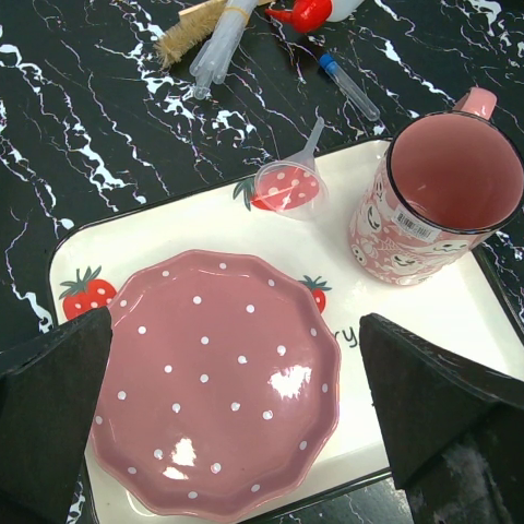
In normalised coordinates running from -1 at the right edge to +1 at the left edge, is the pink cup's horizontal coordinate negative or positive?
Negative
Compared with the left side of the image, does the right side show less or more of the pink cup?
More
